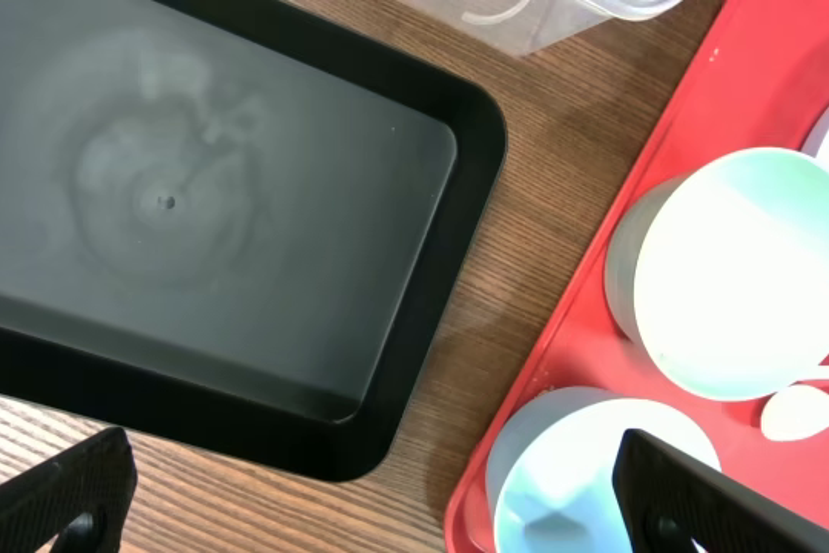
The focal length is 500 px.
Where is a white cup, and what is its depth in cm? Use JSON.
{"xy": [734, 258], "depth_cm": 27.3}
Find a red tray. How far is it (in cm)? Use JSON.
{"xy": [782, 56], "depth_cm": 26.2}
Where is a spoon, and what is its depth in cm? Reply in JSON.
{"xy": [802, 409], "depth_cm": 29.3}
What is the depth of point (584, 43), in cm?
25.0
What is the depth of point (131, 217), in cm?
23.4
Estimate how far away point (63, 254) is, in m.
0.23
